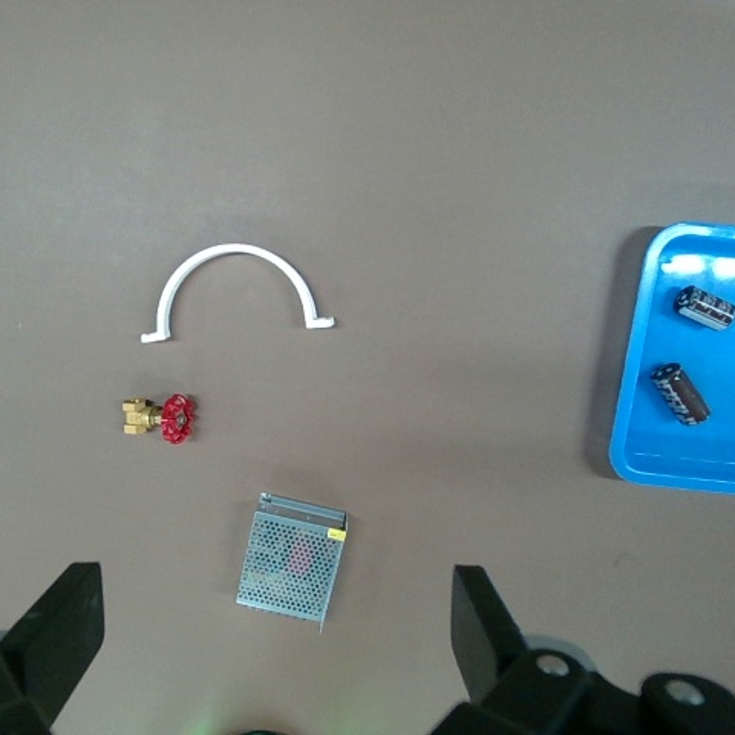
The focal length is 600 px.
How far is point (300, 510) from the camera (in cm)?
65.2
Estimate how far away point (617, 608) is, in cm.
66.2
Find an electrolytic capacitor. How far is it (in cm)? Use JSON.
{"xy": [671, 382], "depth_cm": 59.2}
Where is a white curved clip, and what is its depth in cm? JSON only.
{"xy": [314, 322], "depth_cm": 60.2}
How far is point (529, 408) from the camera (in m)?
0.63
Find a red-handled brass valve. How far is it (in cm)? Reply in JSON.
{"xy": [175, 417], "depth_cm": 61.6}
